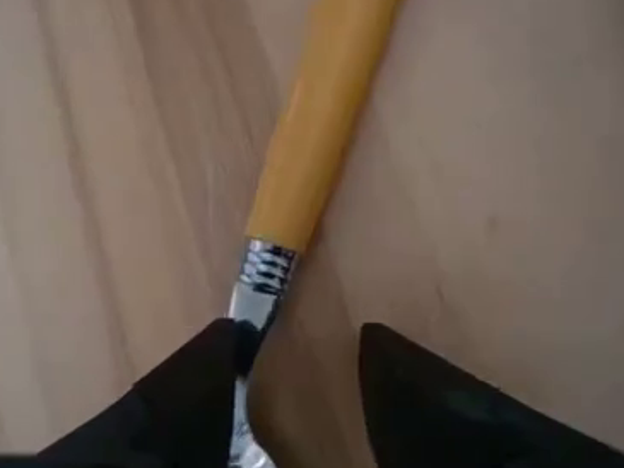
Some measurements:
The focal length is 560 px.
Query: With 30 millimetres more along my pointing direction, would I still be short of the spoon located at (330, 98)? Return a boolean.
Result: False
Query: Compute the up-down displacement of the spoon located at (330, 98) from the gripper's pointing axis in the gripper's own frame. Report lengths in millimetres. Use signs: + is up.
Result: 47
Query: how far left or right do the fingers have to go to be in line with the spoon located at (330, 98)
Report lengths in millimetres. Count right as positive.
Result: 4
